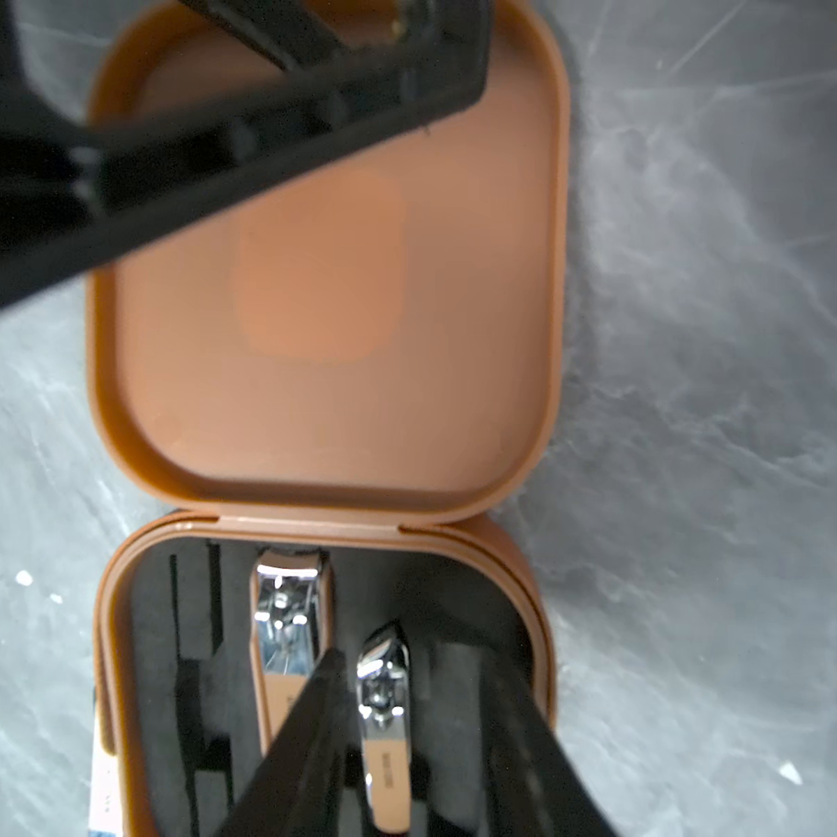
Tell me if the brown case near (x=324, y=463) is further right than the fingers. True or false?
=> False
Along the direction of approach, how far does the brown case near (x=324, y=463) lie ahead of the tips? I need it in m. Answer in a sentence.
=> Measured along the approach axis, the fingertips are short of the brown case near (x=324, y=463) by 0.026 meters.
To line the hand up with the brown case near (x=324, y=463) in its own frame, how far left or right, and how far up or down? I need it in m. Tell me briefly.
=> Shift 0.015 meters to the left and 0.032 meters up.
